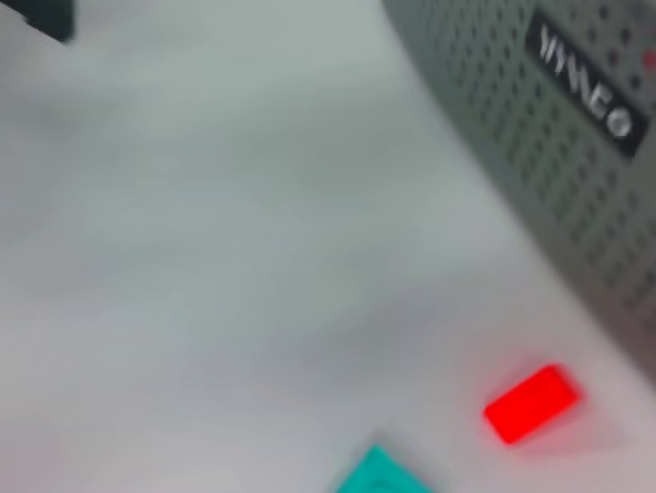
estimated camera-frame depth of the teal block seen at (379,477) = 12 in.
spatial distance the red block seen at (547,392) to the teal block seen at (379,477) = 3 in.
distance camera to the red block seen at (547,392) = 12 in.
